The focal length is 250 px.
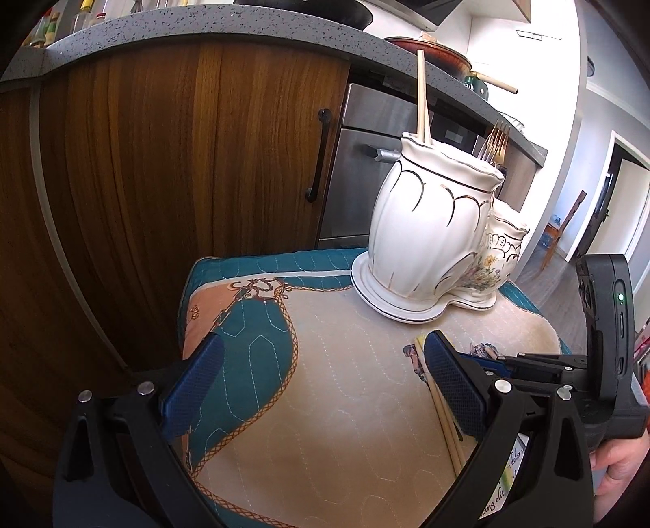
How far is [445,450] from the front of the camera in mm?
123

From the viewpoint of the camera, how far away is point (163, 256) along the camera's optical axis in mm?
343

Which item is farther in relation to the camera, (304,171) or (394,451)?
(304,171)

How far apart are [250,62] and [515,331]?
1.538 feet

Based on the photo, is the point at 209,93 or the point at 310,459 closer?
the point at 310,459

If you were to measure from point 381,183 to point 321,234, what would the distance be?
151 millimetres

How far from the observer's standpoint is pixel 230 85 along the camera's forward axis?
0.240m

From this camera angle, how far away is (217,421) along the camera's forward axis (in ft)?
0.395

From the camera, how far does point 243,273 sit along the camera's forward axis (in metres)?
0.227

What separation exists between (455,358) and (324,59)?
375mm

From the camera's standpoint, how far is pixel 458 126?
437 mm

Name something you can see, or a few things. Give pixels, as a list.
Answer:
- bright doorway [626, 202]
- speckled grey worktop [202, 24]

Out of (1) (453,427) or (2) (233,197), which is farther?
(2) (233,197)

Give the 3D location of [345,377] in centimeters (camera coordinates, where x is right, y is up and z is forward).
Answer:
(1.7, -8.0, 16.6)

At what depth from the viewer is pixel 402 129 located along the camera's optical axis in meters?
0.387

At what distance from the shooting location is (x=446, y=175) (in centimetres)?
13.6

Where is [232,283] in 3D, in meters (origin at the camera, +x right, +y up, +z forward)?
(-0.080, -0.016, 0.215)

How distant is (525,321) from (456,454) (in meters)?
0.223
